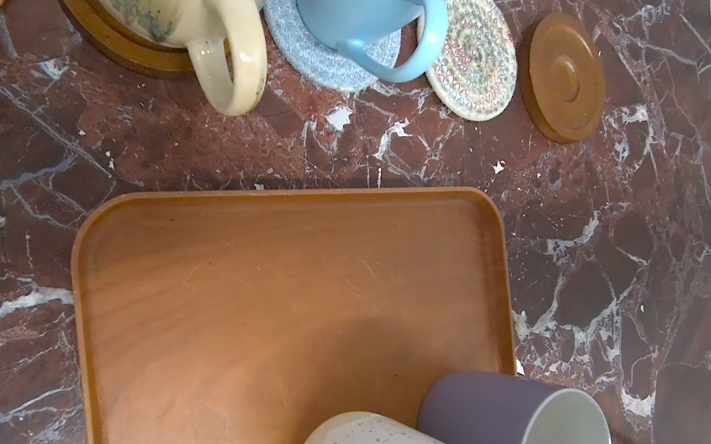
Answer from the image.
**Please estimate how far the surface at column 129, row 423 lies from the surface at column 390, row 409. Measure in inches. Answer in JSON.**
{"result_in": 6.8}

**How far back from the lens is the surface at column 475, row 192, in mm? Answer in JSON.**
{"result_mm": 340}

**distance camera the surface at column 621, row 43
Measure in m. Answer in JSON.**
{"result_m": 0.504}

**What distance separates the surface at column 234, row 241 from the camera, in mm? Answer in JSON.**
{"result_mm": 242}

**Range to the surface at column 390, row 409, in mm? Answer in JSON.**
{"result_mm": 286}

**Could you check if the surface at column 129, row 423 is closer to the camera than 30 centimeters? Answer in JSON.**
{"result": true}

